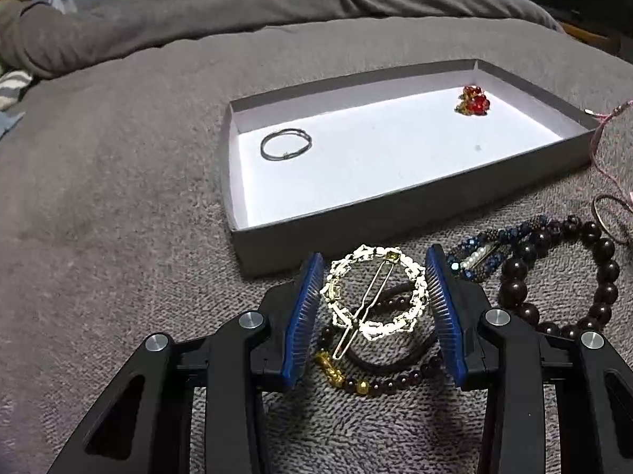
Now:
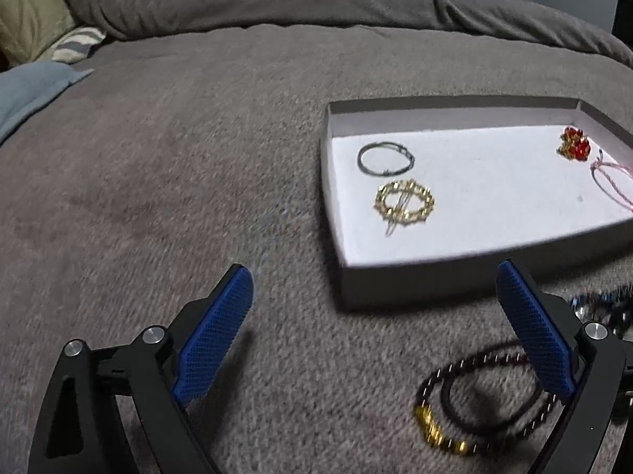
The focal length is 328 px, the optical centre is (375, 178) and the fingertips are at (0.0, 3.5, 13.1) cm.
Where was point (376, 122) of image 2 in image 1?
[277, 113]
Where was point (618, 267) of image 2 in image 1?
[521, 205]
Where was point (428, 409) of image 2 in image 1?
[327, 353]
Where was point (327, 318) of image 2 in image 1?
[234, 286]
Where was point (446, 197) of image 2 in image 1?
[342, 165]
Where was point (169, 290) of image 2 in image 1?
[108, 288]
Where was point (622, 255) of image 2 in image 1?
[526, 194]
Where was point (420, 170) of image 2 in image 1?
[318, 148]
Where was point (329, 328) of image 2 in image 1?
[236, 294]
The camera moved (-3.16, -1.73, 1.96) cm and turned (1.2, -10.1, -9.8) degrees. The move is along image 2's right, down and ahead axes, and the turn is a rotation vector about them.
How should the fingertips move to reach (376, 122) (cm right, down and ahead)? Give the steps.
In image 1: (277, 113)
Lens distortion: too large to triangulate
Depth by eye ≈ 30.0 cm
Right of the camera = (x − centre x) × depth ÷ focal length = (376 − 375) × 30.0 ÷ 328 = 0.1 cm
Down from the camera = (y − centre y) × depth ÷ focal length = (122 − 178) × 30.0 ÷ 328 = -5.1 cm
From the fingertips = (right, down, depth) − fingertips = (0.1, -5.1, 30.0) − (0.0, 3.5, 13.1) = (0.1, -8.6, 16.9) cm
Between the fingers? no
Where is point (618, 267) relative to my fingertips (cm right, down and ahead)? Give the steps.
In image 1: (521, 205)
Lens distortion: too large to triangulate
Depth by eye ≈ 16.6 cm
Right of the camera ≈ 16.0 cm
Down from the camera ≈ 5.9 cm
From the fingertips = (right, down, depth) − fingertips = (16.0, 5.9, 16.6) − (0.0, 3.5, 13.1) = (16.0, 2.4, 3.5) cm
Between the fingers? no
